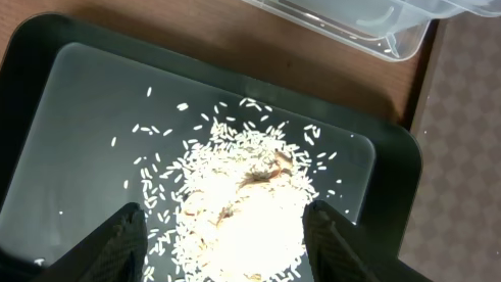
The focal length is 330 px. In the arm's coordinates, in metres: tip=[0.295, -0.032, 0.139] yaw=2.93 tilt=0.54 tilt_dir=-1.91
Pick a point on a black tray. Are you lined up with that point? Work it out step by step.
Black tray: at (74, 64)
Where the gripper would land: (204, 164)
Error right in the picture ≈ -0.096 m
Error up in the picture ≈ 0.070 m
Picture right, in the arm's axes = (cos(yaw), sin(yaw)) = (cos(2.93), sin(2.93)) = (-0.978, 0.210)
Picture up, in the arm's axes = (-sin(yaw), cos(yaw)) = (-0.210, -0.978)
Move = error right × picture right + error up × picture up = -0.096 × (-0.978, 0.210) + 0.070 × (-0.210, -0.978) = (0.079, -0.089) m
Target = tip + move = (0.295, -0.032) + (0.079, -0.089) = (0.374, -0.121) m
Distance to move = √(0.079² + (-0.089)²) = 0.119 m
Lined up (within 0.02 m)? 0.119 ≥ 0.02, so no
